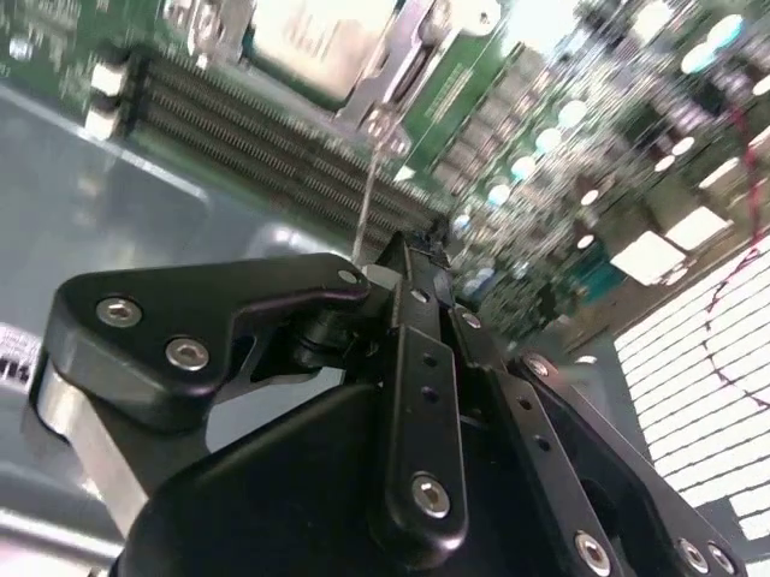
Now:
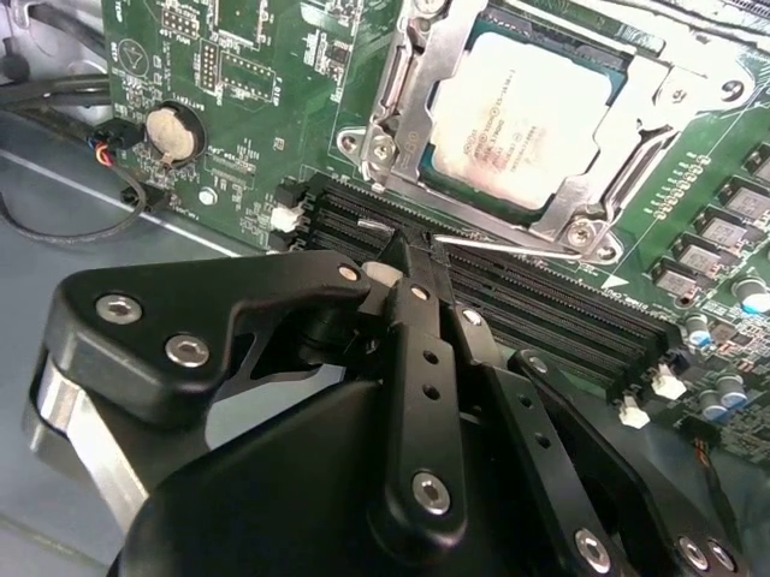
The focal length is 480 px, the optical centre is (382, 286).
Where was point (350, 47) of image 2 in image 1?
out of view
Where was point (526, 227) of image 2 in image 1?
[332, 116]
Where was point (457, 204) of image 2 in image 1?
[275, 87]
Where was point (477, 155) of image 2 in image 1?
[292, 42]
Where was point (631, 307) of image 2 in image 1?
[416, 197]
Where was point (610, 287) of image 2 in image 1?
[401, 179]
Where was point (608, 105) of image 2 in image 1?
[396, 11]
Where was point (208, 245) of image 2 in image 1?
[21, 104]
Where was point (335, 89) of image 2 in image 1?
out of view
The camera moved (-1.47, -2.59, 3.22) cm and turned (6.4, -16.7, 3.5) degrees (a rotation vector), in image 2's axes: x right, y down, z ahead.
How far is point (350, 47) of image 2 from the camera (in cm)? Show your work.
Match in image 1: out of view, so can't triangulate
Depth by eye ≈ 14.5 cm
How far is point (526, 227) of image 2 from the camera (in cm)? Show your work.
Match in image 1: (332, 116)
Lens distortion: small
Without the rotation = (332, 116) rotated by (-6.4, 16.7, -3.5) degrees = (464, 172)
Shift in x = 464 − 526 = -62 px
Pixels from centre = 464 − 382 = 82 px
Depth = (focal length × move right − pixels from centre × move ahead) / shift = (480 × (-1.47) − 82 × 3.22) / (-62) = (-705.6 − 264.04) / (-62) = -969.64 / (-62) = 15.6 cm
